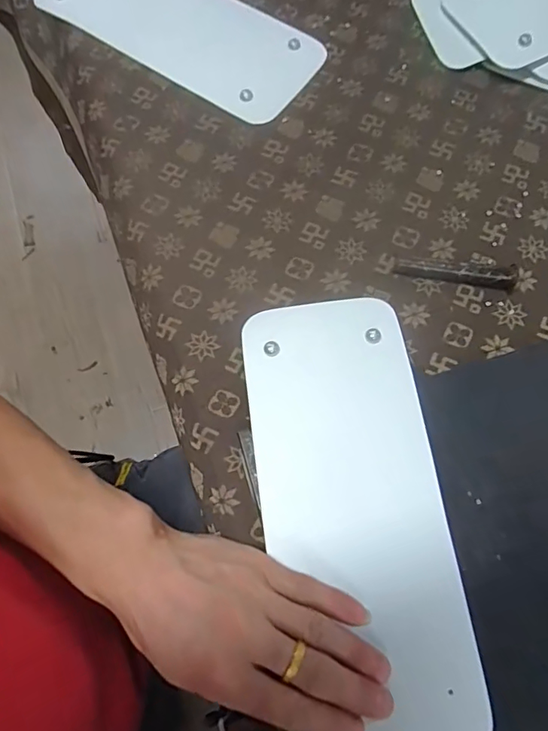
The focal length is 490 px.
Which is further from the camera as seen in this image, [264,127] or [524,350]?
[264,127]

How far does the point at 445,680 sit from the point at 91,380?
100.8 centimetres

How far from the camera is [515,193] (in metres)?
0.42

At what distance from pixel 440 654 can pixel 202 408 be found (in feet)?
0.73

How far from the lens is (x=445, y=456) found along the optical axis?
1.136 feet

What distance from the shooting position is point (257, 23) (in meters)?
0.48

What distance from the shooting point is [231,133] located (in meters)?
0.45

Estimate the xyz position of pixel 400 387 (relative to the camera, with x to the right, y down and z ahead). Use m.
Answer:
(0.094, 0.016, 0.361)

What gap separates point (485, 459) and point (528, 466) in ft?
0.09

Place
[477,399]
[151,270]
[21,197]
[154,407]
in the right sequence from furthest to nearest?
[21,197]
[154,407]
[151,270]
[477,399]

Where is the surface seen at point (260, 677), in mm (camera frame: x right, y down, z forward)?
(-7, 170, 265)

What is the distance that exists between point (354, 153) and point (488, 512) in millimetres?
316

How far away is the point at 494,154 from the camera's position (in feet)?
1.42

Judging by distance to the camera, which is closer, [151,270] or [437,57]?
[151,270]

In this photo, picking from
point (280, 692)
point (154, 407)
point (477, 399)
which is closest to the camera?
point (280, 692)

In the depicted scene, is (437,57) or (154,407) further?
(154,407)

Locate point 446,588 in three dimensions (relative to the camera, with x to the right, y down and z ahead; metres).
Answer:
(0.111, 0.143, 0.312)

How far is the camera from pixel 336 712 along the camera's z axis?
27.4cm

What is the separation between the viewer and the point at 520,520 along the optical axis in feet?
1.06

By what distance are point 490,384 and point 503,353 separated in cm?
2.9

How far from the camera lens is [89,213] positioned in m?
1.28

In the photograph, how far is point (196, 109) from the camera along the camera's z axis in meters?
0.45

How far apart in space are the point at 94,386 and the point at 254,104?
0.84 meters
